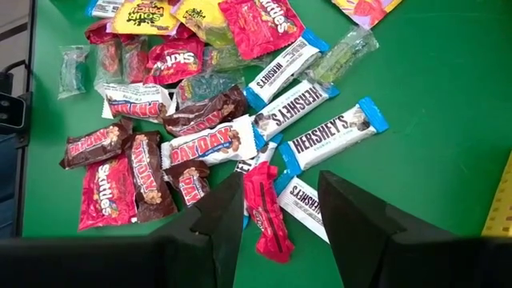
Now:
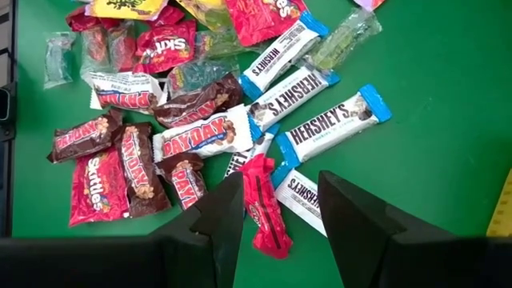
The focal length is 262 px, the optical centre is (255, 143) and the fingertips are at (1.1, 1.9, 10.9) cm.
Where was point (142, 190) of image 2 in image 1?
[151, 195]
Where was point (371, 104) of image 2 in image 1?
[369, 115]
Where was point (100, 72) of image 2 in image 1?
[112, 83]
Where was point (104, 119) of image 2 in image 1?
[115, 128]
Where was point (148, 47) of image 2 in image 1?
[159, 60]
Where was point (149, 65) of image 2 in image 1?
[159, 77]
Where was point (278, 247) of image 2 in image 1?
[281, 251]
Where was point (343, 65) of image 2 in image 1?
[342, 78]
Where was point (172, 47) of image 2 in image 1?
[181, 60]
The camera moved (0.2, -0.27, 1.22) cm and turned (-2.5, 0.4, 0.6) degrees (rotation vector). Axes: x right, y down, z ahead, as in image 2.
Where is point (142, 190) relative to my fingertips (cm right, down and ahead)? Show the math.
Match in image 1: (151, 195)
Lens distortion: small
Corrected for the turn = (151, 195) rotated by (2.5, -0.4, -0.6) degrees = (150, 184)
Shift in x = 150 − 142 = 8 px, too small to triangulate
Depth by eye ≈ 24.1 cm
Right of the camera = (x − centre x) × depth ÷ focal length = (142 − 255) × 24.1 ÷ 262 = -10.4 cm
Down from the camera = (y − centre y) × depth ÷ focal length = (190 − 143) × 24.1 ÷ 262 = 4.3 cm
Offset = (right, down, depth) − fingertips = (-10.4, 4.3, 24.1) − (1.1, 1.9, 10.9) = (-11.5, 2.4, 13.2) cm
Between the fingers? no
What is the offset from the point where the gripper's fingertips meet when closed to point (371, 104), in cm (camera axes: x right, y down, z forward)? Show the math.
Match in image 1: (369, 115)
Lens distortion: small
Corrected for the turn = (369, 115) rotated by (2.5, -0.4, -0.6) degrees = (367, 102)
Shift in x = 367 − 371 = -4 px, too small to triangulate
Depth by eye ≈ 21.5 cm
Right of the camera = (x − centre x) × depth ÷ focal length = (371 − 255) × 21.5 ÷ 262 = 9.5 cm
Down from the camera = (y − centre y) × depth ÷ focal length = (104 − 143) × 21.5 ÷ 262 = -3.2 cm
Offset = (right, down, depth) − fingertips = (9.5, -3.2, 21.5) − (1.1, 1.9, 10.9) = (8.4, -5.1, 10.6) cm
Between the fingers? no
